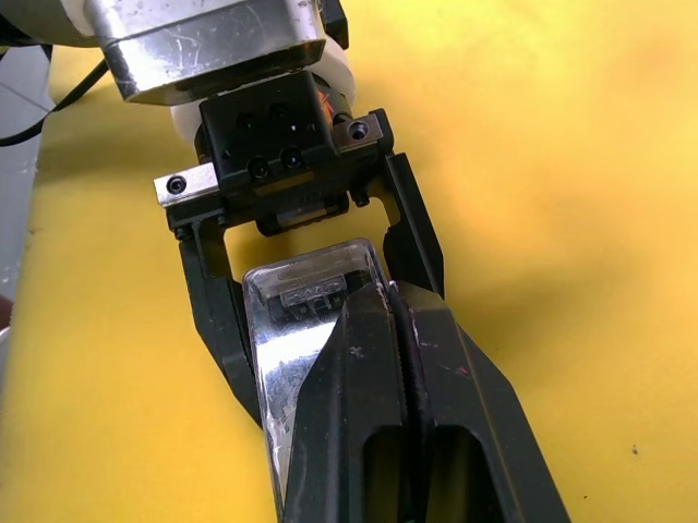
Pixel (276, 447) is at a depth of 0.096 m.
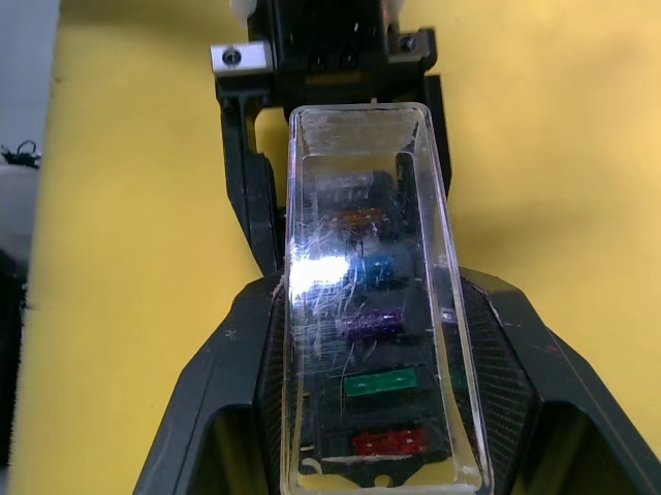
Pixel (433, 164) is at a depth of 0.107 m.
